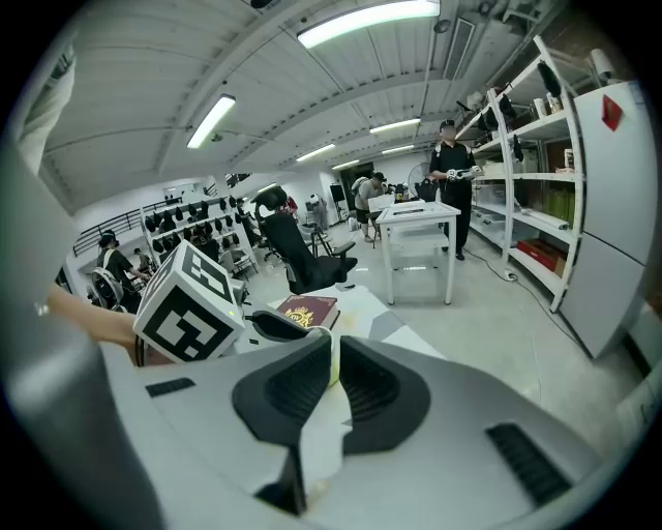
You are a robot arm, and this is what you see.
Which object, the book or the surface at (419, 349), has more distance to the camera?
book
Depth of the surface at (212, 236) from the viewer, in feet? Digits only.
9.2
